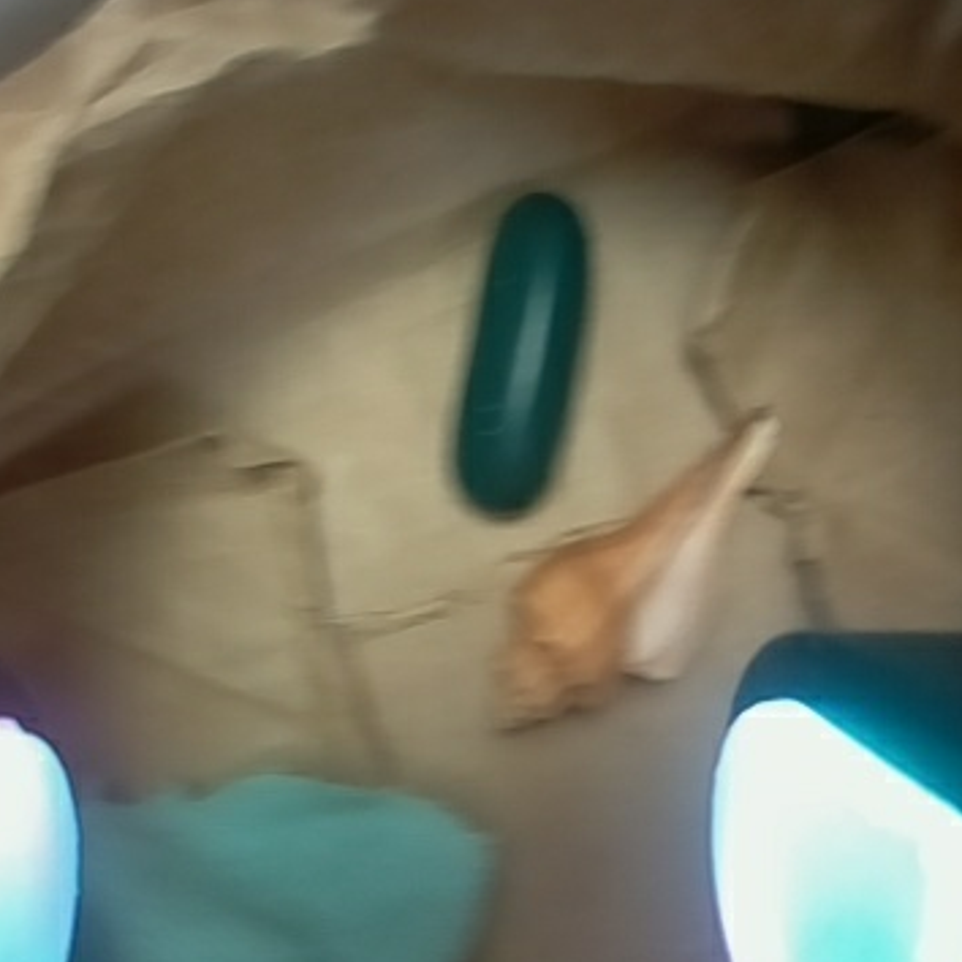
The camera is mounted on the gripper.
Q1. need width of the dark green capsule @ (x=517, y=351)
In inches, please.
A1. It measures about 1.0 inches.

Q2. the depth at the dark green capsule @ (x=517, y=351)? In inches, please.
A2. I'd say 7.6 inches.

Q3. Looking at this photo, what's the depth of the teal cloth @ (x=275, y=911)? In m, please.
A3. Estimated at 0.164 meters.

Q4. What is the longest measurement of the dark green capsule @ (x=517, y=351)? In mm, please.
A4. I'd put the dark green capsule @ (x=517, y=351) at 74 millimeters.

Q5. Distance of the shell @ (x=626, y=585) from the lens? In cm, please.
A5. Its depth is about 18.2 centimeters.

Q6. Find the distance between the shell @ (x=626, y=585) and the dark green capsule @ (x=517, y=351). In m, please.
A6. I get 0.054 meters.

